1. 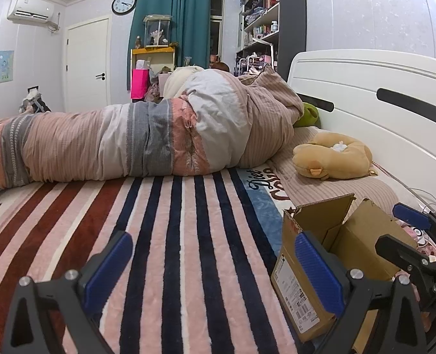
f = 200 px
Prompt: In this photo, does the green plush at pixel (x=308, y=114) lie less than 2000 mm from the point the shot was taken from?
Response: yes

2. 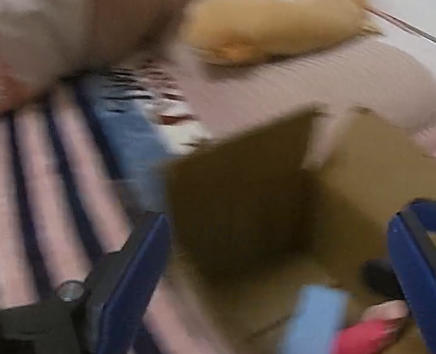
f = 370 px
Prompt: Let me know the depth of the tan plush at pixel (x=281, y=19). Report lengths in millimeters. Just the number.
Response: 474

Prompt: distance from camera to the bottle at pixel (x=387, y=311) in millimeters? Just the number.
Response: 222

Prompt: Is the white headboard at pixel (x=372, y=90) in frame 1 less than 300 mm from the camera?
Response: no

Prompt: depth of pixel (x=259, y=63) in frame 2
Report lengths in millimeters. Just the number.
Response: 500

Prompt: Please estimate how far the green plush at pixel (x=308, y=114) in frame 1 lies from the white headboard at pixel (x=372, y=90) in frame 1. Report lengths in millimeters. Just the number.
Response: 350

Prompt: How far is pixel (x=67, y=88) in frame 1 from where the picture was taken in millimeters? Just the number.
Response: 2340

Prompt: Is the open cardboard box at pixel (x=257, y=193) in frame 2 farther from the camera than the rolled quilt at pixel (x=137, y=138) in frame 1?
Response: no

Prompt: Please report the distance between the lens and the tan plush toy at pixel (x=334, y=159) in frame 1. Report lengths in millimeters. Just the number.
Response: 513

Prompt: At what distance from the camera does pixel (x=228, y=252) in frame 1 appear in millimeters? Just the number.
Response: 393

